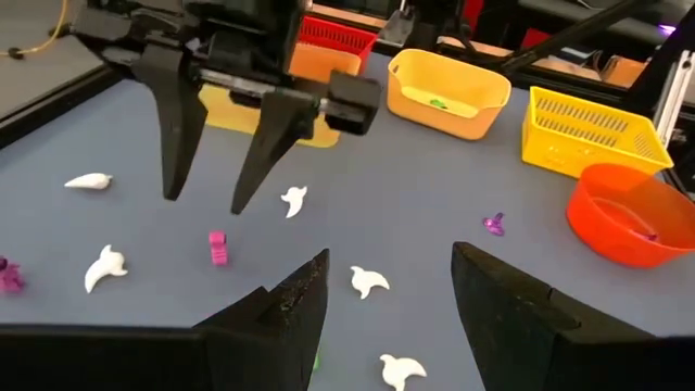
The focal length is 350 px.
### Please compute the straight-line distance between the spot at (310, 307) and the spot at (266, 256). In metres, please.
0.228 metres

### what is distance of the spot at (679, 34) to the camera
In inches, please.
19.4 inches

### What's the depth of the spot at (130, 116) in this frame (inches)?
15.9 inches

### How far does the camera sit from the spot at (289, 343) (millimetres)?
64 millimetres

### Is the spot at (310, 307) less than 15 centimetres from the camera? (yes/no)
yes

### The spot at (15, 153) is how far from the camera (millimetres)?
339 millimetres

